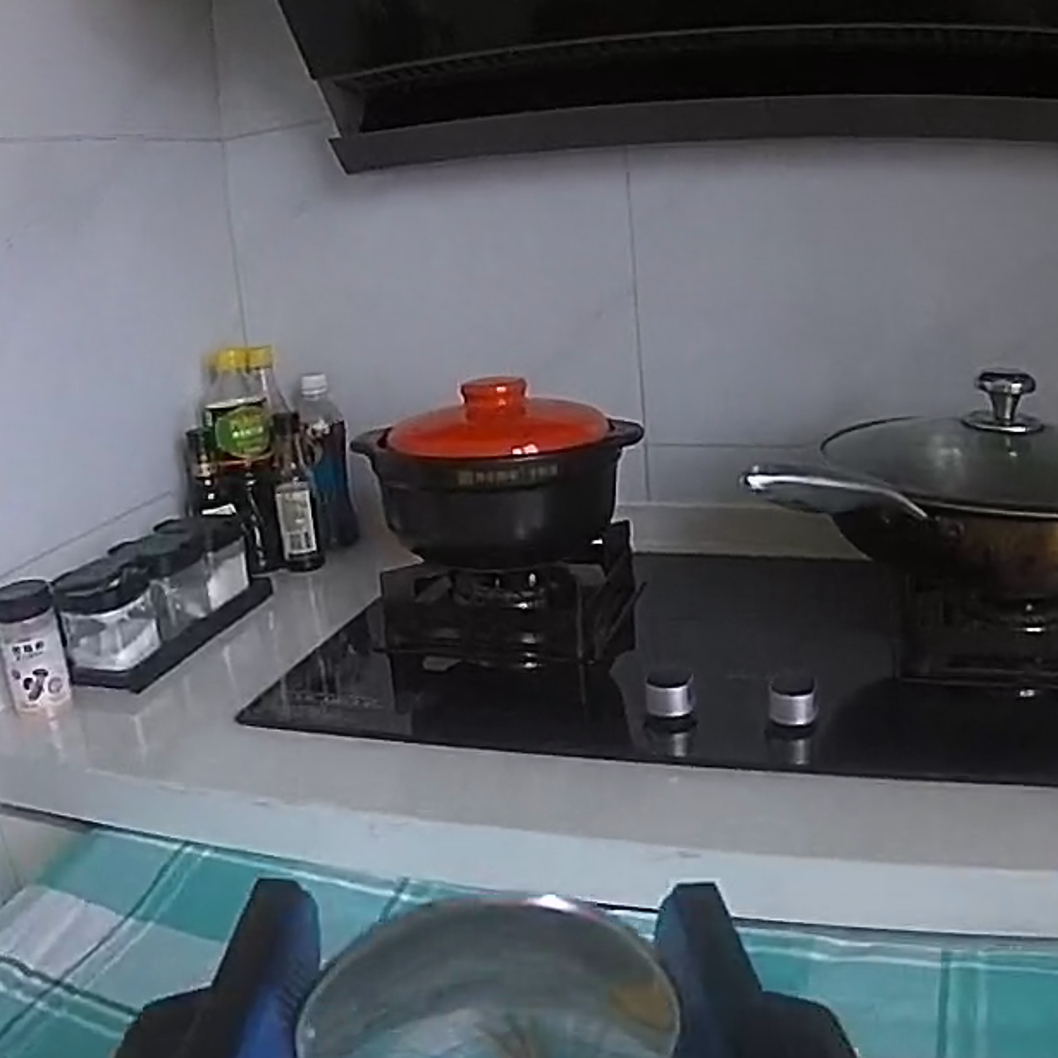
width across the red-lidded pot at (x=504, y=480) ... 21.2 cm
the red-lidded pot at (x=504, y=480) depth estimate ... 82.8 cm
